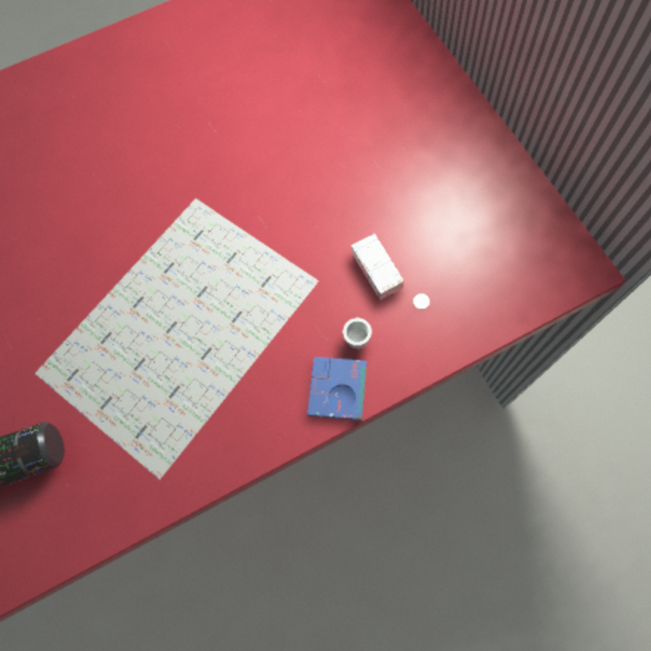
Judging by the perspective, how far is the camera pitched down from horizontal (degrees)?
71 degrees

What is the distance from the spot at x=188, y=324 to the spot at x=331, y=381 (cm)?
20cm

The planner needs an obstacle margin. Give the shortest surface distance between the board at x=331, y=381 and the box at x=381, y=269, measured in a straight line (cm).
8cm

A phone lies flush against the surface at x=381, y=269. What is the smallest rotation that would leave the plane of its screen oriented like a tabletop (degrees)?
0 degrees

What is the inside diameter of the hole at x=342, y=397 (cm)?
3cm

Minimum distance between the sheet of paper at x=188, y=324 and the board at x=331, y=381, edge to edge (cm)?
6cm

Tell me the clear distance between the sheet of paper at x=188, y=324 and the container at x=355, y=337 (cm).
7cm

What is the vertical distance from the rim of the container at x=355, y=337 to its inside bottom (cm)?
2cm

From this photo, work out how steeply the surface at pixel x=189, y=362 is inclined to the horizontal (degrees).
0 degrees

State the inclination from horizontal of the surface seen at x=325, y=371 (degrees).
0 degrees

